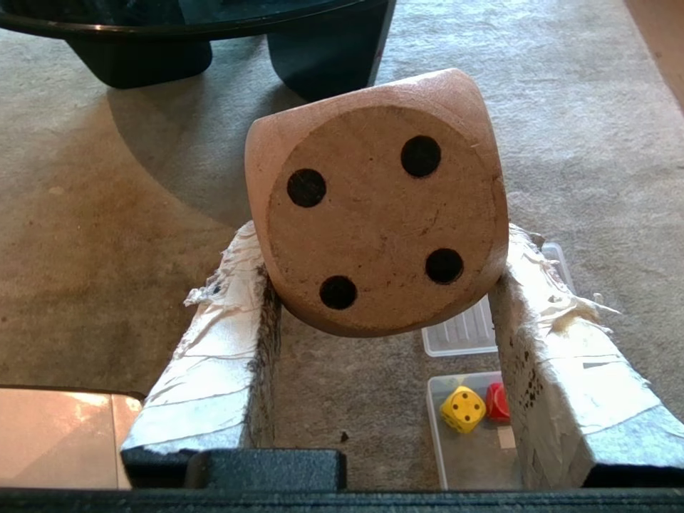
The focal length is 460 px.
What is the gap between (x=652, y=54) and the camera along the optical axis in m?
1.07

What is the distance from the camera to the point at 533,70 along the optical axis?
1.04 m

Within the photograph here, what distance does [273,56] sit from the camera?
0.96 meters

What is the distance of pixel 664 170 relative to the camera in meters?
0.92

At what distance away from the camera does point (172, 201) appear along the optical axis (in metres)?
0.88

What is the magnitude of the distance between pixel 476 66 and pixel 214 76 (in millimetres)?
590

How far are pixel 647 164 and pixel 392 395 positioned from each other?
70.5 centimetres

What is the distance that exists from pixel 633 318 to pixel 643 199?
25.7 cm

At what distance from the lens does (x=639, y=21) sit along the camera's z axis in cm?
112.1

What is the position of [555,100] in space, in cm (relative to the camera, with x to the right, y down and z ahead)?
(46.6, -34.0, 99.7)

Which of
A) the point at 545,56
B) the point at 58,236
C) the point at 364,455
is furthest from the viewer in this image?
the point at 545,56

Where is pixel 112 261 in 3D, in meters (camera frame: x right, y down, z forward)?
(-0.411, 0.010, 0.824)

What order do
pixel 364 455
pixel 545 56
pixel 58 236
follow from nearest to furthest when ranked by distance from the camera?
pixel 364 455, pixel 58 236, pixel 545 56

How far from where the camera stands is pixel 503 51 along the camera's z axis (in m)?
1.06

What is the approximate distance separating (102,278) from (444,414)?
620mm

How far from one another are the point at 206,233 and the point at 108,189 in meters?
0.23

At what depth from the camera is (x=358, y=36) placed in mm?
736

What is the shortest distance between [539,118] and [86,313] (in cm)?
95.9

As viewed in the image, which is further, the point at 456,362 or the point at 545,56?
the point at 545,56

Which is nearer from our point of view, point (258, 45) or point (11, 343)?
point (11, 343)

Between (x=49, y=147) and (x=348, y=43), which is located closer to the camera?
(x=348, y=43)

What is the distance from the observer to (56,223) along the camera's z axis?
2.817 feet

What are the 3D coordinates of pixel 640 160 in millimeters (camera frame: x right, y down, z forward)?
(607, -195, 926)
